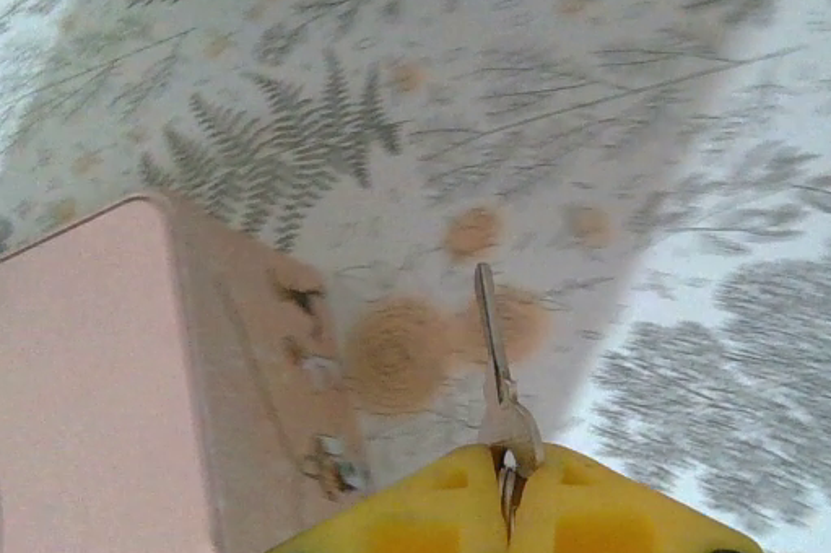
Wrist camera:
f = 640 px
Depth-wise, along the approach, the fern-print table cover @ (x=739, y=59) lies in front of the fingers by 181 mm.
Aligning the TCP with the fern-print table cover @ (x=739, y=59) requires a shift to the right.
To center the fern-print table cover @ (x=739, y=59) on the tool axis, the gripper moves 93 mm to the right and 32 mm up.
